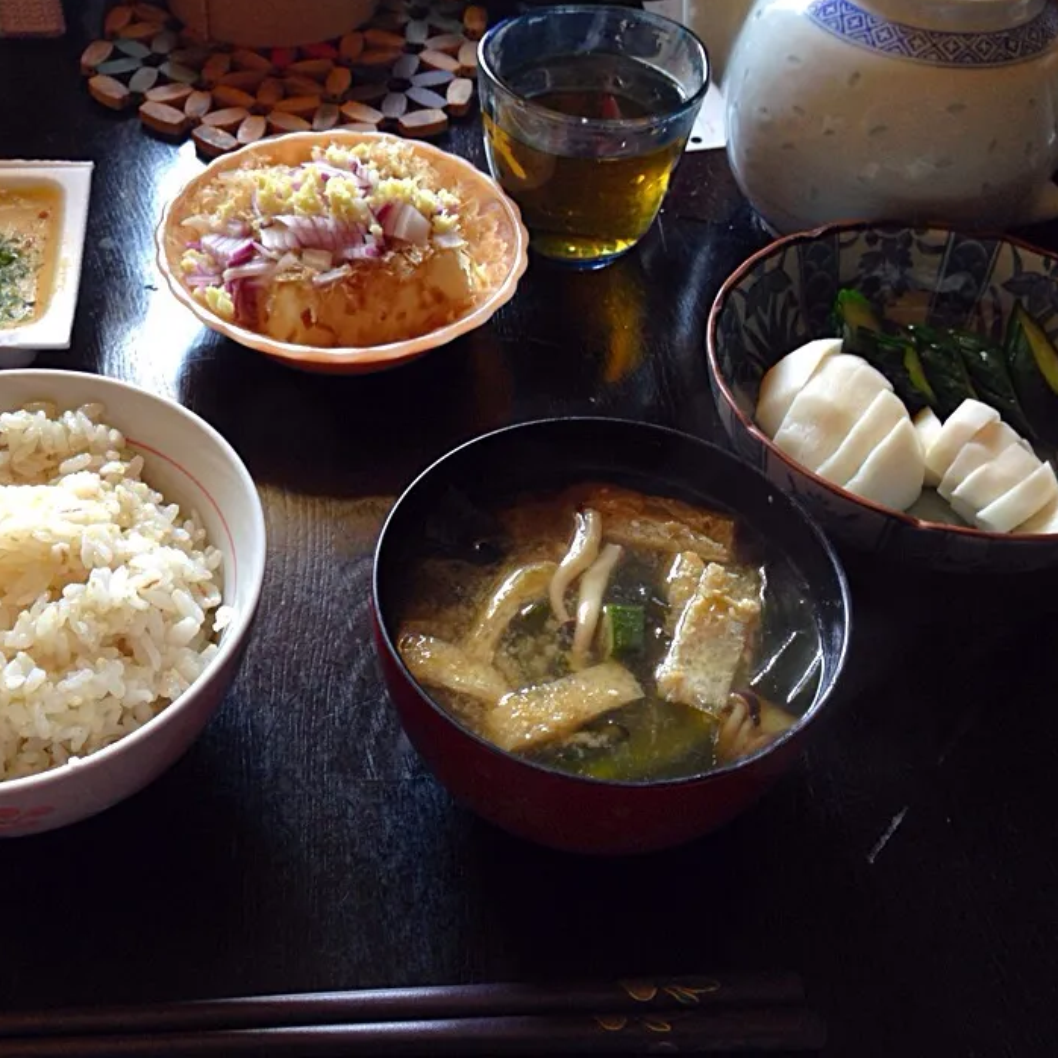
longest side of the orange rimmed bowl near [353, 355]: 114mm
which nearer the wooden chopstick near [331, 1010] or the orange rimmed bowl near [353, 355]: The wooden chopstick
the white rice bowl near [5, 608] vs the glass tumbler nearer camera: The white rice bowl
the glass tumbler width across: 68mm
